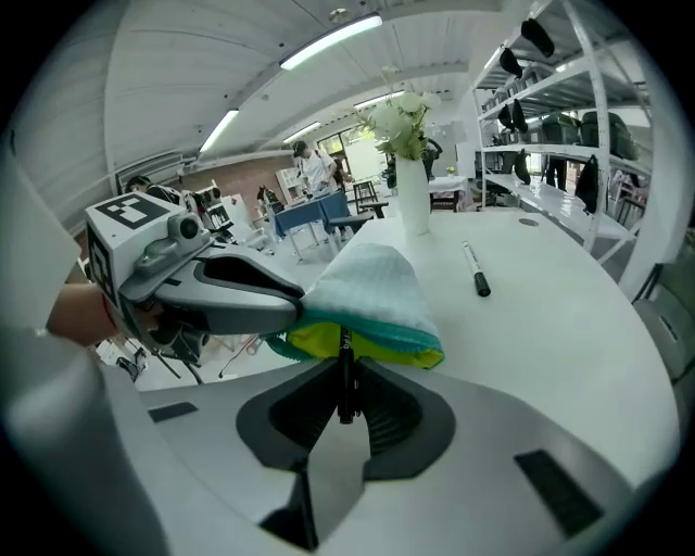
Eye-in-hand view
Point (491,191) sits 198 cm from the camera.
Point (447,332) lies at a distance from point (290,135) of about 545 cm.
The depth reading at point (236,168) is 343 cm.
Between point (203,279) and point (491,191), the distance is 336 cm.
